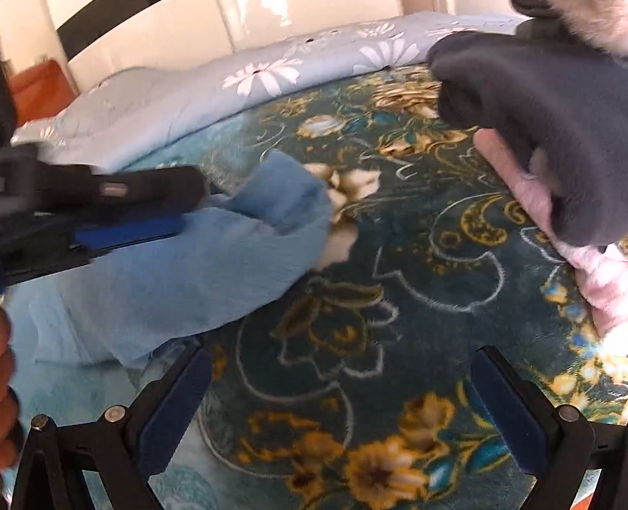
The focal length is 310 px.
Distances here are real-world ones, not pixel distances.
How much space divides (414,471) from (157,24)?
2081 mm

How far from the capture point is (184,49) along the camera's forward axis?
55.33 inches

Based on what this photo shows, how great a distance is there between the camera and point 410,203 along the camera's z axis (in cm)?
25.5

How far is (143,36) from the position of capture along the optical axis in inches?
50.44

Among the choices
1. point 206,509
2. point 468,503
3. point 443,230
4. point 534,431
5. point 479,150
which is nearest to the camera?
point 534,431

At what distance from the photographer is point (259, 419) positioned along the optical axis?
168mm

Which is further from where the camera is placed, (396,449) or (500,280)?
(500,280)

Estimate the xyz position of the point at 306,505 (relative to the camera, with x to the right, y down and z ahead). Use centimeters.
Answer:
(-0.8, 13.5, 12.7)

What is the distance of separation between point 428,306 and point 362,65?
1.846ft

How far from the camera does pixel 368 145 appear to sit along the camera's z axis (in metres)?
0.344

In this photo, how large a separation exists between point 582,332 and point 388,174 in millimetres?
223

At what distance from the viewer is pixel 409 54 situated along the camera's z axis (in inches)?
21.28

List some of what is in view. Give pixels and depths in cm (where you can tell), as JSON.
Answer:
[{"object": "blue garment", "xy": [220, 260]}, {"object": "bare bedspread", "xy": [391, 316], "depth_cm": 18.9}]

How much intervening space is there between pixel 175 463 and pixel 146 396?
0.135 m

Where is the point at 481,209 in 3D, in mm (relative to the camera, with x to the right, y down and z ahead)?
(137, -38, 228)

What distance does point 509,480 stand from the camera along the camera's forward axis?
0.345ft

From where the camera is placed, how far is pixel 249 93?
0.565 m

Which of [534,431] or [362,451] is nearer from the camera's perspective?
[534,431]
